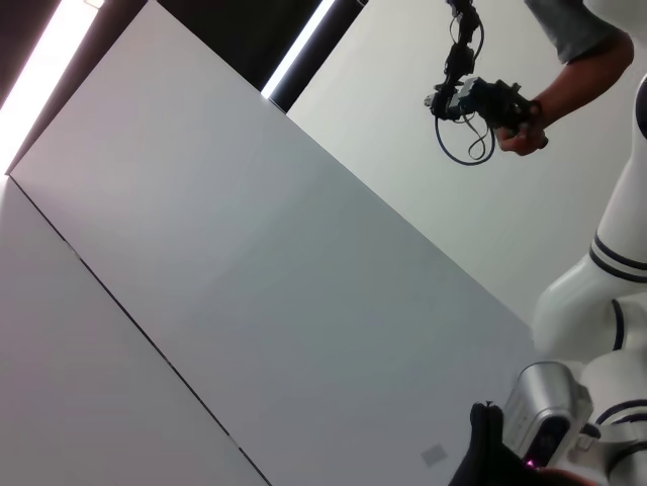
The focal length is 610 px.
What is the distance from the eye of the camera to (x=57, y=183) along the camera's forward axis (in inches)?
42.19

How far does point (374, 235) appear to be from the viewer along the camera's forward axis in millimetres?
869

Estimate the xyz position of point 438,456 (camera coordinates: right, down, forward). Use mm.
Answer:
(156, 269, 795)

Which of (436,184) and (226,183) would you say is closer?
(226,183)

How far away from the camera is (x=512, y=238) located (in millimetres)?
2537

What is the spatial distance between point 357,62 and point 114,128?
2.218 metres

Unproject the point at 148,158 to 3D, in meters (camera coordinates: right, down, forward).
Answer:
(-0.277, -0.144, 1.018)

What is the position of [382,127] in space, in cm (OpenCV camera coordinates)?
(31.3, -56.5, 292.5)

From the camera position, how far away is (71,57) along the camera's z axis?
3071 mm

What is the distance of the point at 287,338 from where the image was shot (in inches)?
34.93

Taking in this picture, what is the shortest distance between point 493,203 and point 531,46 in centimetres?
68.0

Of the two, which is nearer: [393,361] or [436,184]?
[393,361]

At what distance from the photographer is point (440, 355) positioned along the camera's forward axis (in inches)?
32.06

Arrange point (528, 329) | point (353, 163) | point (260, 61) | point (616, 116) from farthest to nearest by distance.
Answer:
point (260, 61)
point (353, 163)
point (616, 116)
point (528, 329)

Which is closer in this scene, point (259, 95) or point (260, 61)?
point (259, 95)

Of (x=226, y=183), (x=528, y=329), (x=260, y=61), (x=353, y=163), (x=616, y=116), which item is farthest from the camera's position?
(x=260, y=61)

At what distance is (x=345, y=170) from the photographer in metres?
0.899

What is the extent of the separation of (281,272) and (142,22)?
0.516 m

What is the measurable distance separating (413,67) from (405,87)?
101 millimetres

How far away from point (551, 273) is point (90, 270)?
1935 millimetres

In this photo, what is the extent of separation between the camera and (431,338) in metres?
0.821

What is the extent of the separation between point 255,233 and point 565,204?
1.885 m

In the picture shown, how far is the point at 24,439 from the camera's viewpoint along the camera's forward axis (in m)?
0.659
